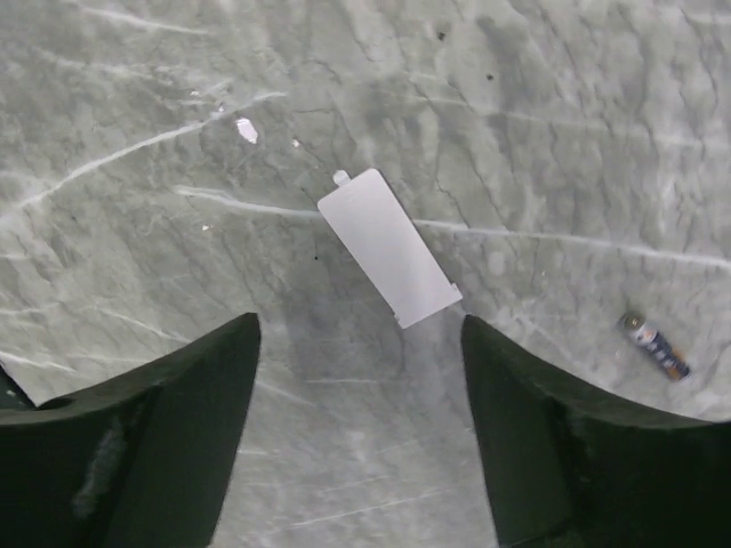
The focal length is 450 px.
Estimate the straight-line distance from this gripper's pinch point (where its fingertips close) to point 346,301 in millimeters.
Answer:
26

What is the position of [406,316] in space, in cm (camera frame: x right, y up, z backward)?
(1.3, -1.8, -17.8)

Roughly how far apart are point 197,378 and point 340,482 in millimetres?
156

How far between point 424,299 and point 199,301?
0.086 m

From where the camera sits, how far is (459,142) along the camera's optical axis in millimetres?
145

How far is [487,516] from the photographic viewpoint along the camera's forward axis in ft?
0.810

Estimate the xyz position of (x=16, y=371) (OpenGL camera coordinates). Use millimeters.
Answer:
(-149, -42, -186)

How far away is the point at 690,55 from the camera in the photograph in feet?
0.439

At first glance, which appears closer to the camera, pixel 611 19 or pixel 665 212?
pixel 611 19

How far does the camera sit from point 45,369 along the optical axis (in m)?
0.186

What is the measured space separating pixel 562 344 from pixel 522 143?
0.291 ft

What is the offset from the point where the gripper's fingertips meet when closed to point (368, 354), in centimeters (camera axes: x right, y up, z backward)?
(0.3, -1.6, -3.8)

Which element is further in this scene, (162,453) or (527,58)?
(527,58)

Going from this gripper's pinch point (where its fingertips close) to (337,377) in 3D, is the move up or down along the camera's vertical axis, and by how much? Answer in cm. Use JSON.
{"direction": "down", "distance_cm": 2.7}

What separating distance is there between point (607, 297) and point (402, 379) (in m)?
0.089

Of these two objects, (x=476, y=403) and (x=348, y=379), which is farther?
(x=348, y=379)

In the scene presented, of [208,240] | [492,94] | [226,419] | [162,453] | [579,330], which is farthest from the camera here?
[579,330]

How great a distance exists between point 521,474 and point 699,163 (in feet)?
0.421

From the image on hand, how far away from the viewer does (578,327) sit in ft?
0.602

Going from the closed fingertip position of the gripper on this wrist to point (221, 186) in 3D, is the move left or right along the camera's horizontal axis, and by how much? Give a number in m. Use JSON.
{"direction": "left", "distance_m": 0.046}

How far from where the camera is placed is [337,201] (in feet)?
0.504

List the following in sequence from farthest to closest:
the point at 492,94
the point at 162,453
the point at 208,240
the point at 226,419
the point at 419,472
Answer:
1. the point at 419,472
2. the point at 208,240
3. the point at 492,94
4. the point at 226,419
5. the point at 162,453

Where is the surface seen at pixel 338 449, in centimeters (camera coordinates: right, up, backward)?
(-1.7, -8.5, -21.5)

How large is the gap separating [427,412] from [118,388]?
0.146 metres

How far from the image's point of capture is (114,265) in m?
0.163

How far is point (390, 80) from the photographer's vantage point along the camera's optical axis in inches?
5.31

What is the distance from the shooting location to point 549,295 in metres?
0.175
